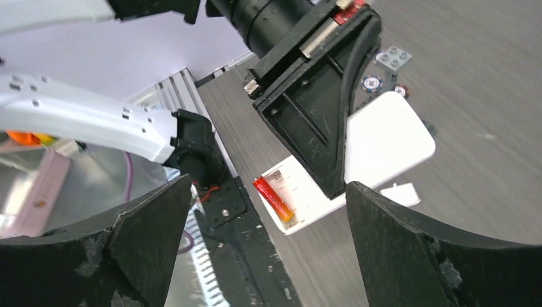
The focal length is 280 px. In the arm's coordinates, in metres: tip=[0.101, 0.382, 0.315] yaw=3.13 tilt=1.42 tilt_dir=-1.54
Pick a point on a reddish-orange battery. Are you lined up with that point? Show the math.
Reddish-orange battery: at (275, 199)
Going straight down, the gripper lands at: (297, 226)
Error right in the image ≈ -0.015 m
Error up in the image ≈ 0.019 m
Image right, in the arm's axes = (cos(yaw), sin(yaw)) = (cos(3.13), sin(3.13)) = (-1.000, 0.012)
Image up, in the arm's axes = (-sin(yaw), cos(yaw)) = (-0.012, -1.000)
Move = error right * image right + error up * image up = -0.015 * (-1.000, 0.012) + 0.019 * (-0.012, -1.000) = (0.015, -0.019) m
Goal = tip + move = (0.101, 0.382) + (0.015, -0.019) = (0.116, 0.363) m
Length of the move = sqrt(0.015^2 + (-0.019)^2) = 0.024 m
Lined up (within 0.02 m)? 0.024 >= 0.02, so no
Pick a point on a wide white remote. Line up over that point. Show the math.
Wide white remote: at (383, 137)
Going straight down, the gripper lands at: (297, 226)
Error right in the image ≈ 0.071 m
Error up in the image ≈ 0.046 m
Image right, in the arm's axes = (cos(yaw), sin(yaw)) = (cos(3.13), sin(3.13)) = (-1.000, 0.012)
Image up, in the arm's axes = (-sin(yaw), cos(yaw)) = (-0.012, -1.000)
Move = error right * image right + error up * image up = 0.071 * (-1.000, 0.012) + 0.046 * (-0.012, -1.000) = (-0.072, -0.045) m
Goal = tip + move = (0.101, 0.382) + (-0.072, -0.045) = (0.029, 0.337) m
Length of the move = sqrt((-0.072)^2 + (-0.045)^2) = 0.085 m
Lined up already (within 0.02 m)? 0.085 >= 0.02, so no
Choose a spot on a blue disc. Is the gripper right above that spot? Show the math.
Blue disc: at (371, 83)
Going straight down, the gripper lands at: (297, 226)
Error right in the image ≈ 0.112 m
Error up in the image ≈ 0.321 m
Image right, in the arm's axes = (cos(yaw), sin(yaw)) = (cos(3.13), sin(3.13)) = (-1.000, 0.012)
Image up, in the arm's axes = (-sin(yaw), cos(yaw)) = (-0.012, -1.000)
Move = error right * image right + error up * image up = 0.112 * (-1.000, 0.012) + 0.321 * (-0.012, -1.000) = (-0.116, -0.320) m
Goal = tip + move = (0.101, 0.382) + (-0.116, -0.320) = (-0.015, 0.062) m
Length of the move = sqrt((-0.116)^2 + (-0.320)^2) = 0.340 m
Lined up (within 0.02 m)? 0.340 >= 0.02, so no
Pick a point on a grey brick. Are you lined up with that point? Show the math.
Grey brick: at (396, 57)
Going straight down, the gripper lands at: (297, 226)
Error right in the image ≈ 0.127 m
Error up in the image ≈ 0.231 m
Image right, in the arm's axes = (cos(yaw), sin(yaw)) = (cos(3.13), sin(3.13)) = (-1.000, 0.012)
Image up, in the arm's axes = (-sin(yaw), cos(yaw)) = (-0.012, -1.000)
Move = error right * image right + error up * image up = 0.127 * (-1.000, 0.012) + 0.231 * (-0.012, -1.000) = (-0.130, -0.229) m
Goal = tip + move = (0.101, 0.382) + (-0.130, -0.229) = (-0.029, 0.153) m
Length of the move = sqrt((-0.130)^2 + (-0.229)^2) = 0.263 m
Lined up (within 0.02 m)? 0.263 >= 0.02, so no
